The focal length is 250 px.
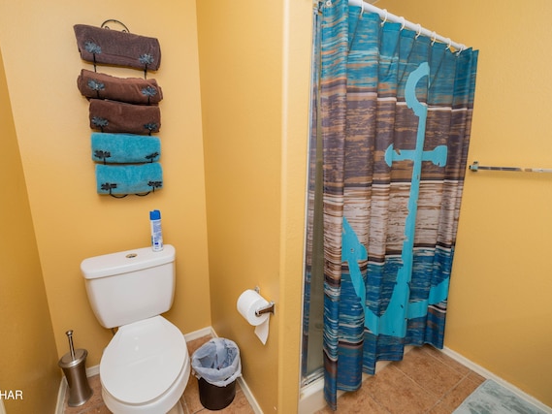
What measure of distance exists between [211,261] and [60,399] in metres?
1.04

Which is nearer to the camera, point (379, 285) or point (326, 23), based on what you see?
point (326, 23)

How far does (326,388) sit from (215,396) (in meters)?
0.56

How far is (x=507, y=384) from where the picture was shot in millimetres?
1462

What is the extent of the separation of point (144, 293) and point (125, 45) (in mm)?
1287

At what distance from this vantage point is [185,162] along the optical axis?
5.14 feet

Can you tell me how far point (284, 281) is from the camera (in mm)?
1013

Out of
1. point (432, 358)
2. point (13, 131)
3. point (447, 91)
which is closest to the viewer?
point (13, 131)

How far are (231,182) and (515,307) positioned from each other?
5.34 ft

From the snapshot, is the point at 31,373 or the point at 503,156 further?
the point at 503,156

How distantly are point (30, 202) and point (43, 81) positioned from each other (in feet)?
1.91

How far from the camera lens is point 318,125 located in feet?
3.54

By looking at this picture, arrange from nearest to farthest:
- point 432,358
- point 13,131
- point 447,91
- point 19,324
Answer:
point 19,324
point 13,131
point 447,91
point 432,358

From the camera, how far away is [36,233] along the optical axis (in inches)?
48.4

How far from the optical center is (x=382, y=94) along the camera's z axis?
1.11 metres

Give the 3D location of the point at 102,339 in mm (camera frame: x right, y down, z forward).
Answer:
(-1054, 802, 1490)

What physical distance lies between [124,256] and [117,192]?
346 millimetres

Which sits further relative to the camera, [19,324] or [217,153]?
[217,153]

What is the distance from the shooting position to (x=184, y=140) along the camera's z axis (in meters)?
1.54

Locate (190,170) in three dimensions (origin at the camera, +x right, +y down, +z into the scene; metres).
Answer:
(-0.55, -0.23, 1.59)

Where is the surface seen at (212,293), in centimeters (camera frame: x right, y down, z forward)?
(-45, 60, 176)

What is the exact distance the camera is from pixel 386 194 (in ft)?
3.92

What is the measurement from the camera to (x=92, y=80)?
1.19 m
